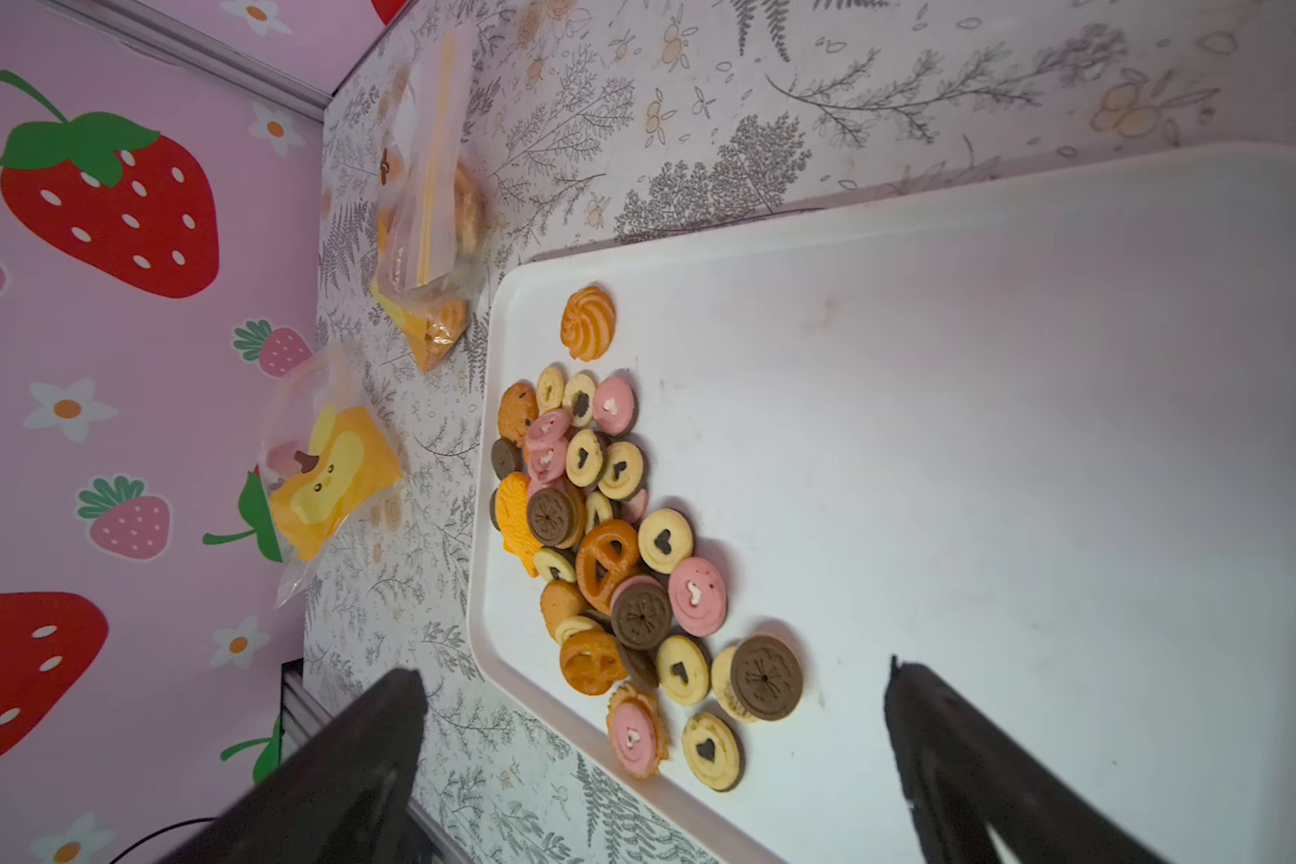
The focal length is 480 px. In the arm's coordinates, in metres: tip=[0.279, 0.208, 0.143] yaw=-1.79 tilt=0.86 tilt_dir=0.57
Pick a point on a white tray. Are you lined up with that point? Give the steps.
White tray: at (996, 406)
Going straight down, the gripper lands at: (861, 586)
Gap right in the picture ≈ 0.048 m
Gap up in the picture ≈ 0.065 m
Picture right, in the arm's axes = (cos(yaw), sin(yaw)) = (cos(-1.79), sin(-1.79)) = (-0.217, -0.976)
Picture up, in the arm's axes = (-sin(yaw), cos(yaw)) = (0.976, -0.217)
Move = gap right × picture right + gap up × picture up = 0.048 × (-0.217, -0.976) + 0.065 × (0.976, -0.217) = (0.053, -0.061) m
Goal = tip + move = (0.279, 0.208) + (0.053, -0.061) = (0.332, 0.147) m
Distance to move = √(0.053² + (-0.061)²) = 0.081 m
Lined up (within 0.02 m)? 0.081 ≥ 0.02, so no
